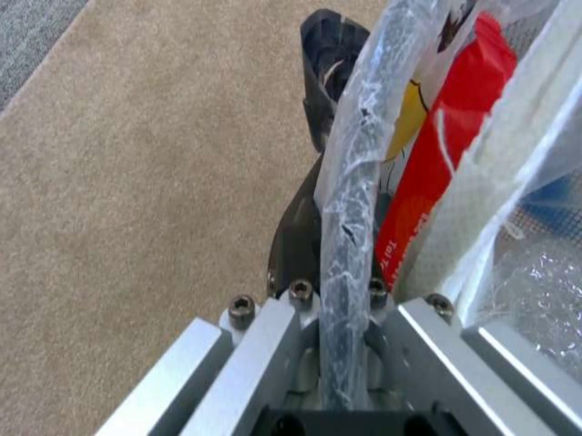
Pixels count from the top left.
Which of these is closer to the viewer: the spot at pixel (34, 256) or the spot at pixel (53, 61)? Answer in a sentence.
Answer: Of the spot at pixel (34, 256) and the spot at pixel (53, 61), the lower depth value goes to the spot at pixel (34, 256).
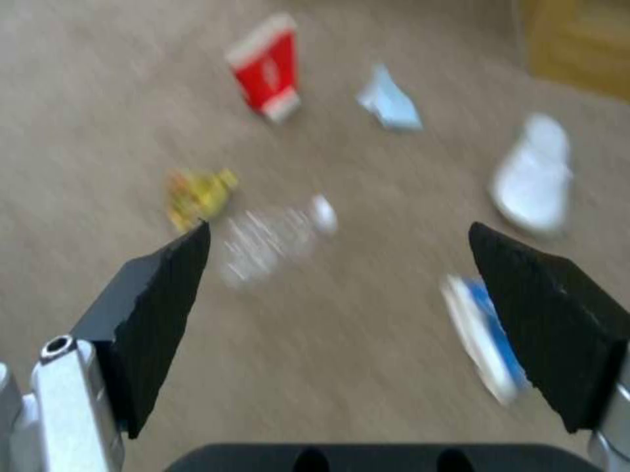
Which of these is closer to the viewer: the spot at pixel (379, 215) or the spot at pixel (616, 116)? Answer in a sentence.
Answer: Of the spot at pixel (379, 215) and the spot at pixel (616, 116), the lower depth value goes to the spot at pixel (379, 215).
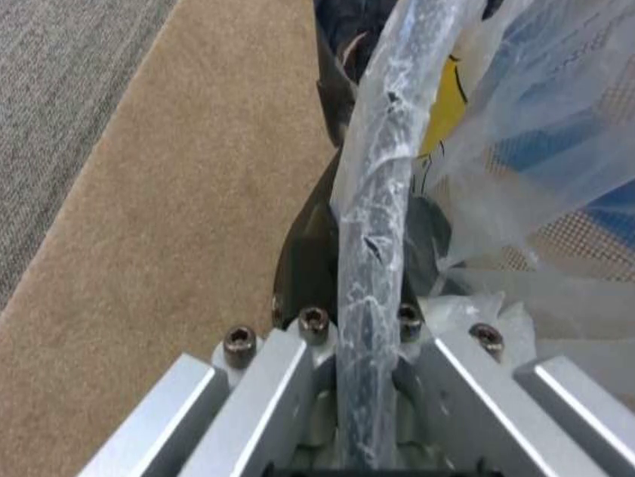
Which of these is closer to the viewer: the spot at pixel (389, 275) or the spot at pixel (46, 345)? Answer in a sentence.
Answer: Of the spot at pixel (389, 275) and the spot at pixel (46, 345), the lower depth value goes to the spot at pixel (389, 275).
